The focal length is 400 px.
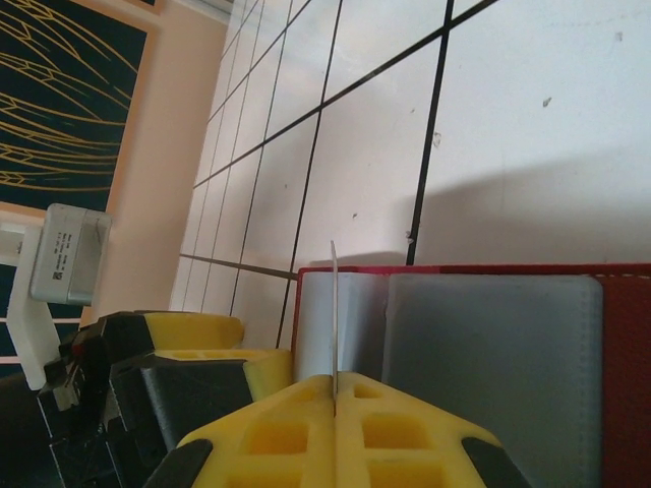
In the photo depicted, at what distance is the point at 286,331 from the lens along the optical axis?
21.6 cm

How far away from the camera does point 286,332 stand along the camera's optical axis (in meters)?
0.22

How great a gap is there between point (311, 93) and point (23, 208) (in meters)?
0.52

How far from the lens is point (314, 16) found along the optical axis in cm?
27.4

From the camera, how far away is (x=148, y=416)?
14.3 cm

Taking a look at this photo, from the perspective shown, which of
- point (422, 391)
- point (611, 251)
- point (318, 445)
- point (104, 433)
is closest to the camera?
point (318, 445)

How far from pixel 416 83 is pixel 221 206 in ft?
0.96

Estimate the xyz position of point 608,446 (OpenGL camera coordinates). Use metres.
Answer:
(0.051, -0.036, -0.072)

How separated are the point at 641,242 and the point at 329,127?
166 millimetres

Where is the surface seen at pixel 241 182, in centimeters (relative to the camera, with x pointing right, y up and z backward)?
(-7.5, 5.9, -36.1)

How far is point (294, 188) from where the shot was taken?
0.811 ft

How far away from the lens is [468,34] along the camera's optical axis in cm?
13.6

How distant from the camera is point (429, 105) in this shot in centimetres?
14.7

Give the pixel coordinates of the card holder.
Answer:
(458, 270)

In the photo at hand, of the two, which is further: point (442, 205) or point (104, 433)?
point (104, 433)

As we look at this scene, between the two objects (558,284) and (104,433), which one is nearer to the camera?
(558,284)

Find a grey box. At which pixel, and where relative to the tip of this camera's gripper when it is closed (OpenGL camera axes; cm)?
(65, 254), offset (-11.1, 3.2, -7.5)

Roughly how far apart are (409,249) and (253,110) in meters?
0.28

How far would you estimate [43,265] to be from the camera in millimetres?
164
